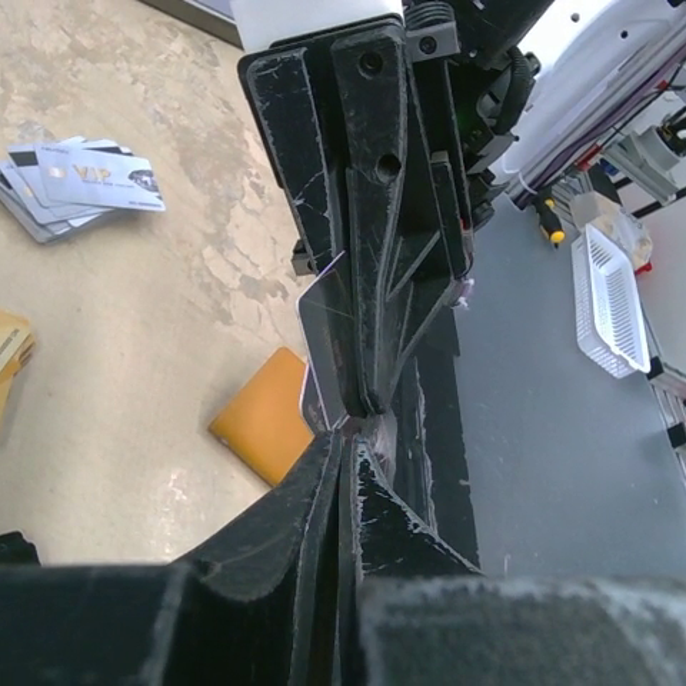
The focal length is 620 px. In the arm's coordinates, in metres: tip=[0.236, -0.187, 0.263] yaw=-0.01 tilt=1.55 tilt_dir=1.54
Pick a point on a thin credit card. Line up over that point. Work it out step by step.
Thin credit card: pixel (90, 177)
Spot straight below the gripper: (83, 664)
Offset right in the picture ≈ -0.092 m
Offset up in the picture ≈ 0.305 m
Picture right, in the arm's axes = (cos(yaw), sin(yaw)) = (cos(-0.01), sin(-0.01)) = (1.000, -0.010)
Picture up, in the arm's axes = (-sin(yaw), cos(yaw)) = (0.010, 1.000)
Move = offset right × picture right + offset up × picture up = -0.092 × (1.000, -0.010) + 0.305 × (0.010, 1.000) = (-0.089, 0.306) m
Target = tip + move = (0.236, -0.187) + (-0.089, 0.306) = (0.147, 0.119) m
Length of the move = √((-0.089)² + 0.306²) = 0.319 m
Lined up before the move (within 0.02 m)? 0.319 ≥ 0.02, so no
